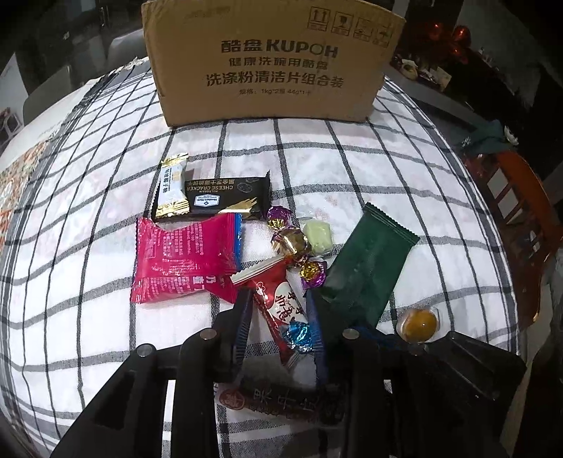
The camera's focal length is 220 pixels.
Which one is farther, camera-wise: the surface at x=336, y=137 or the surface at x=180, y=314?
Answer:
surface at x=336, y=137
Figure out whether the surface at x=351, y=239 or the surface at x=326, y=152 is nearer the camera.
Answer:
surface at x=351, y=239
What is the depth value of the surface at x=291, y=191 (m)? Just the number.
Answer:
0.168
Work out how far the surface at x=437, y=158 is from the camera's viewpoint. (in m) Just the number.
Answer:
0.219
Estimate the distance between the camera and the surface at x=357, y=144. (in m) Just the number.
Answer:
0.204
